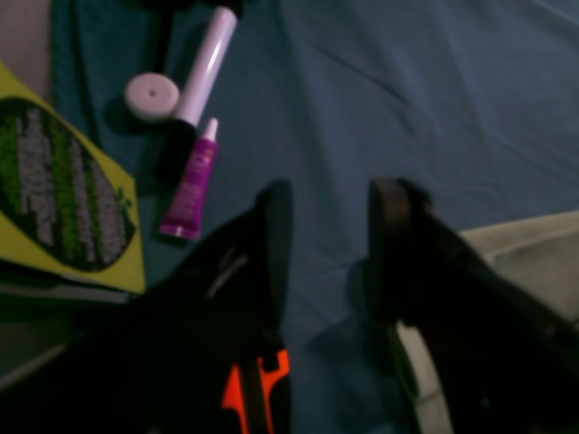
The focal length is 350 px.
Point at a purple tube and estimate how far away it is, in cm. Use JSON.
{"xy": [183, 220], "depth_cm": 22.6}
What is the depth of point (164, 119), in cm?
24.2
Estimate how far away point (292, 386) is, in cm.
22.2
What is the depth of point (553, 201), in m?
0.274
